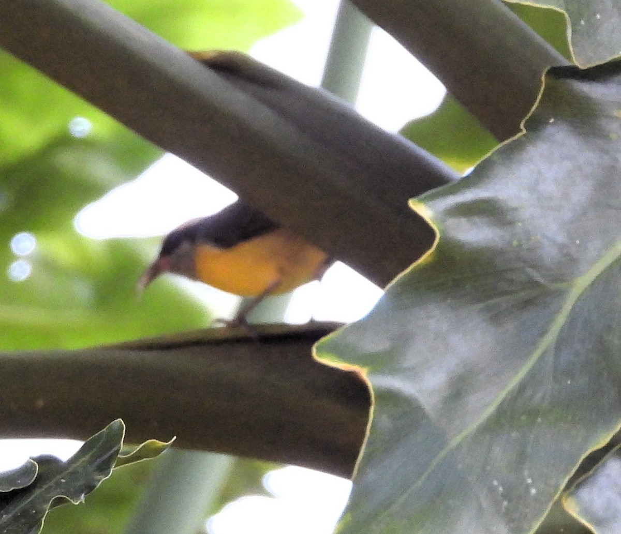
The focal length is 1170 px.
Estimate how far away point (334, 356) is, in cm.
25.4
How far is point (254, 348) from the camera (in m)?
0.317
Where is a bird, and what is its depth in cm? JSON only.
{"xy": [238, 257], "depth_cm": 47.7}
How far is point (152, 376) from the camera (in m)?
0.313
